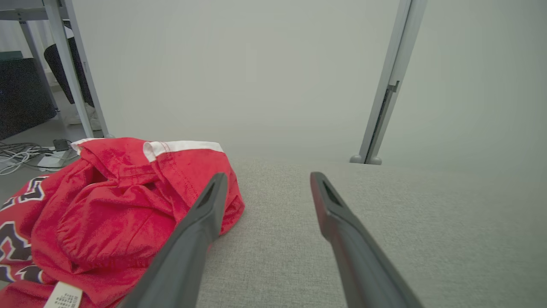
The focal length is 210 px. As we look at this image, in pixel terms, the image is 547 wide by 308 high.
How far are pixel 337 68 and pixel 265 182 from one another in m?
0.48

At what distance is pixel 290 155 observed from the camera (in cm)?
78.9

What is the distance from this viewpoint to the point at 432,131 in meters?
0.70

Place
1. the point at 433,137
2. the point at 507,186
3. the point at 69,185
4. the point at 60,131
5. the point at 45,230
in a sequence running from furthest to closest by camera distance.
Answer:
1. the point at 60,131
2. the point at 433,137
3. the point at 507,186
4. the point at 69,185
5. the point at 45,230

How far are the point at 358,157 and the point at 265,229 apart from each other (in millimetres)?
625

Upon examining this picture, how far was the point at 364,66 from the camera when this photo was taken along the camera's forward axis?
634mm

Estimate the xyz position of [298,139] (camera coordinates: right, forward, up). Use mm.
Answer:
(93, 771, 88)

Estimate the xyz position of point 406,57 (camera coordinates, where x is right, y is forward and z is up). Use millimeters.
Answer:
(396, 610, 316)

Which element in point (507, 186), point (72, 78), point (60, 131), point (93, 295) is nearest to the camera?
point (93, 295)

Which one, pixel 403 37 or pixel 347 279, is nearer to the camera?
pixel 347 279

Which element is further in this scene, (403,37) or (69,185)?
(403,37)

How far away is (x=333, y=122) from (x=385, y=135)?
0.19m

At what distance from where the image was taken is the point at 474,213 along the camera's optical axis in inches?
12.00

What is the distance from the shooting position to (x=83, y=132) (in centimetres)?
152.4

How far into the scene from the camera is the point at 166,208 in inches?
8.19

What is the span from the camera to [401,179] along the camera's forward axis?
0.39 metres

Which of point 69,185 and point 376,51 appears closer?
point 69,185

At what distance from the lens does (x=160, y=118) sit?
0.78 metres

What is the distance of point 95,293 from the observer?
0.559ft

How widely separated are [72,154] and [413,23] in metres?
1.71

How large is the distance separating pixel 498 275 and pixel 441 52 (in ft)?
2.07

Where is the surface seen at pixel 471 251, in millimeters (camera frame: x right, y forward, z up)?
(237, 240, -105)

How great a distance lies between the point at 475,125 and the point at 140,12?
3.717 feet
